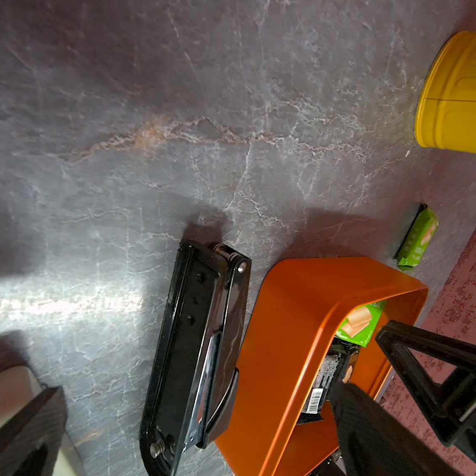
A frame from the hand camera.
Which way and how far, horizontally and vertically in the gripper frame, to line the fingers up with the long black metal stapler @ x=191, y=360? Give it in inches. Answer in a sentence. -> To line the gripper up with the long black metal stapler @ x=191, y=360 in its own frame, it should move 0.2 inches left and 1.6 inches down.
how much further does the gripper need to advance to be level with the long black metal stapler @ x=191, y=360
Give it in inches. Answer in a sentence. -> Depth-wise, along the approach, the long black metal stapler @ x=191, y=360 lies in front of the fingers by 2.0 inches.
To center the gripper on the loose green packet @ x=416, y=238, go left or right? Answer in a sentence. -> In this image, the loose green packet @ x=416, y=238 sits on the gripper's right.
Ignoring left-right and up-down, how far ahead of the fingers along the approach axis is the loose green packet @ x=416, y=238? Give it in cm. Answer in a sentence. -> The approach depth from the fingertips to the loose green packet @ x=416, y=238 is about 24.7 centimetres.
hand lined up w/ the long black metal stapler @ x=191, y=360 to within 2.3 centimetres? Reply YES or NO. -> NO
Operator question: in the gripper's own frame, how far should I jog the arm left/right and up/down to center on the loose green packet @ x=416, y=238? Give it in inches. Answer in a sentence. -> The sideways and vertical offset from the gripper's axis to the loose green packet @ x=416, y=238 is 10.5 inches right and 2.6 inches down.
